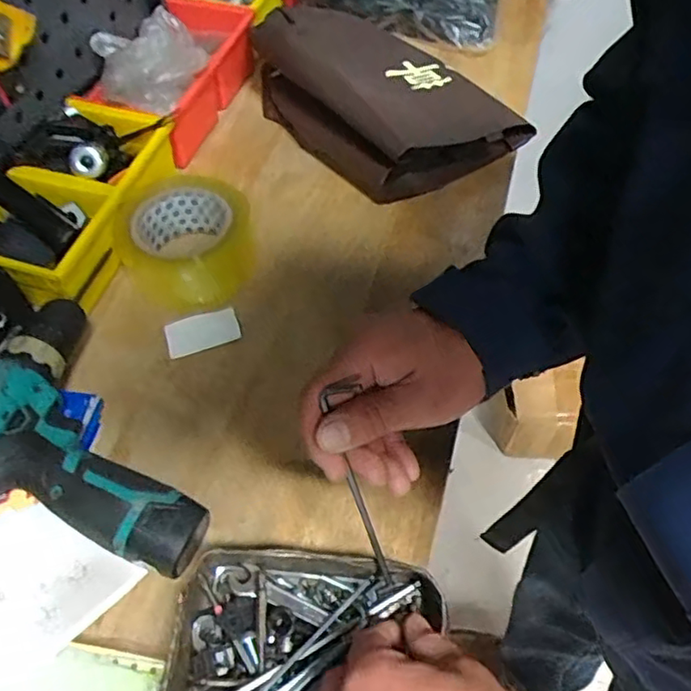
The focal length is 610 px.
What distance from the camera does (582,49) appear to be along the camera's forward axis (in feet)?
2.856

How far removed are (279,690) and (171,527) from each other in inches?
4.71

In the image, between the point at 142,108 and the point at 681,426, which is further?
the point at 142,108

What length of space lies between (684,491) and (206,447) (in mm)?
348

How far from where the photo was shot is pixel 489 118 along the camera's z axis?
2.133ft

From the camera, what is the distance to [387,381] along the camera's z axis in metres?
0.351

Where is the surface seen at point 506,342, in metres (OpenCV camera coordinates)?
(0.094, -0.002, 0.360)

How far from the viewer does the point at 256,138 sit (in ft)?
2.240

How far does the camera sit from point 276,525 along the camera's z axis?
45.3cm

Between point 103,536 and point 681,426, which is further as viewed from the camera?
point 103,536

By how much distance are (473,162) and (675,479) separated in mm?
496

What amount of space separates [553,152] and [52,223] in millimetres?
399

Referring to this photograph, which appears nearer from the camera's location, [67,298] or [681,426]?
[681,426]

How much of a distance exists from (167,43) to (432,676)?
0.564 m

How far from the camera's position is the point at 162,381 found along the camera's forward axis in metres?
0.524

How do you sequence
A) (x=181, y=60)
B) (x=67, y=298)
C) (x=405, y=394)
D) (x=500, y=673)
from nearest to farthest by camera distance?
(x=405, y=394) < (x=67, y=298) < (x=181, y=60) < (x=500, y=673)

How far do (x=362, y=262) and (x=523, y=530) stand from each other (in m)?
0.314

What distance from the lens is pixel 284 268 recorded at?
575 mm

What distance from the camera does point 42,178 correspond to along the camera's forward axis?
0.554 meters

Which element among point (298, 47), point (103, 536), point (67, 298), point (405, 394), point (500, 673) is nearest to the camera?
point (405, 394)

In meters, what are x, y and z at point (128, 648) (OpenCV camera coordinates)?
(-0.143, 0.199, 0.404)

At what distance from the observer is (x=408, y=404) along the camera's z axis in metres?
0.347

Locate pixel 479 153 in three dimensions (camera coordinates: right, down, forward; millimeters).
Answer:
(144, -206, 660)
